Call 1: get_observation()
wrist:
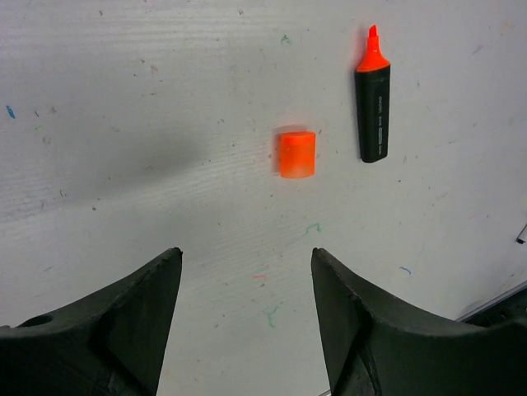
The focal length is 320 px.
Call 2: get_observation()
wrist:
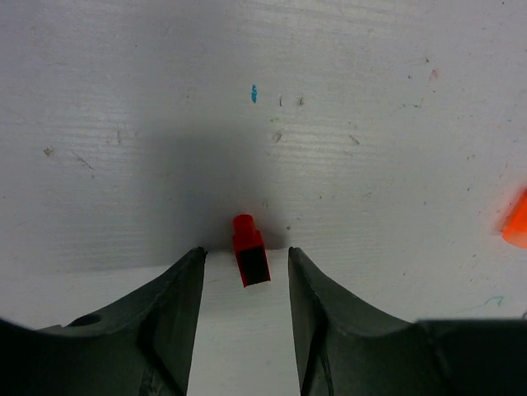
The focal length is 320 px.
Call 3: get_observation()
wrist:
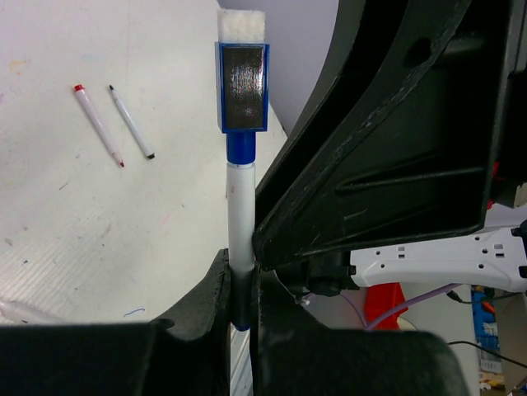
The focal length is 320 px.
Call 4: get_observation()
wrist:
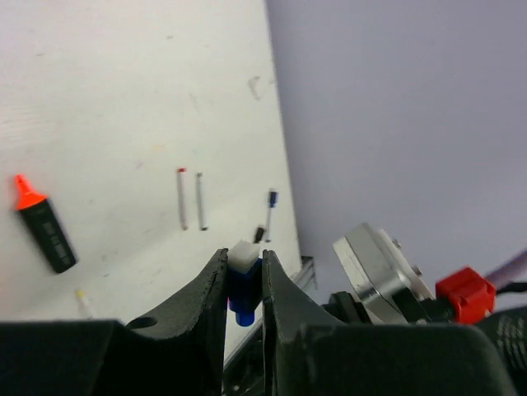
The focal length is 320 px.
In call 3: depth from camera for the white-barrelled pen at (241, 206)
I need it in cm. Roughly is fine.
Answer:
Roughly 10 centimeters
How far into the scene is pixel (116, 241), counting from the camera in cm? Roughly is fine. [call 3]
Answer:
Roughly 33 centimeters
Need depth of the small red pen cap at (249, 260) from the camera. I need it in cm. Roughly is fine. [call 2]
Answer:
Roughly 14 centimeters
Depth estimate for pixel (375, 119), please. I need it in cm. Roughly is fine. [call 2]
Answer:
Roughly 13 centimeters
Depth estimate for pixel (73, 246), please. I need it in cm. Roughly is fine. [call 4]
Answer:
Roughly 33 centimeters
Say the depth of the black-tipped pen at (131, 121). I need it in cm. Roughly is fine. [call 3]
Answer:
Roughly 36 centimeters
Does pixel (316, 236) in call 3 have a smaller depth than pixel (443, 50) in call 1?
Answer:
Yes
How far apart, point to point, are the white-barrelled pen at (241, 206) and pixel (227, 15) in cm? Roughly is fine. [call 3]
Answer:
Roughly 5 centimeters
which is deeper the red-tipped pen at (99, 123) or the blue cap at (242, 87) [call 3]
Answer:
The red-tipped pen
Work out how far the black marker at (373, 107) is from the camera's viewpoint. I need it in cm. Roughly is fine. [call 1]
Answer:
Roughly 24 centimeters
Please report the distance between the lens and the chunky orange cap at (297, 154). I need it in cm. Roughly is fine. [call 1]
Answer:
Roughly 22 centimeters
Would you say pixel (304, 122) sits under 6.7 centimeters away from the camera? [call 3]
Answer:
No
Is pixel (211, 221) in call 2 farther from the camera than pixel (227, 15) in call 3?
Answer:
Yes
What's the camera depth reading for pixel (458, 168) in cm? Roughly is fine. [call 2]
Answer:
Roughly 15 centimeters
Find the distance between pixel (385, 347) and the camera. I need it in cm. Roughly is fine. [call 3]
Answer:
Roughly 3 centimeters
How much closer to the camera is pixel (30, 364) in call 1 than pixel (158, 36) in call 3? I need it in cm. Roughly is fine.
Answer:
36 centimeters
